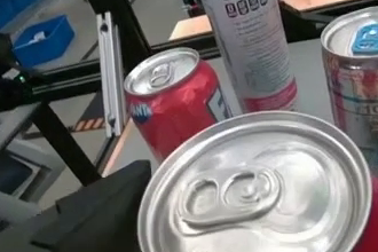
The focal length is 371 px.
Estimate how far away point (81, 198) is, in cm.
7.7
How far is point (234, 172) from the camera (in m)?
0.09
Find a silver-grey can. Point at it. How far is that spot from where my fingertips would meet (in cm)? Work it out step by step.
Where the fingertips would meet: at (261, 174), depth ≈ 10.9 cm
Silver-grey can: at (247, 17), depth ≈ 27.5 cm
Forward = object depth − fingertip depth = 27.5 − 10.9 = 16.6 cm
Right of the fingertips ≈ 0.6 cm
Down from the fingertips ≈ -8.8 cm
Total distance = √(forward² + right² + down²) = √(16.6² + 0.6² + (-8.8)²) = 18.8 cm
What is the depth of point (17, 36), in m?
3.35
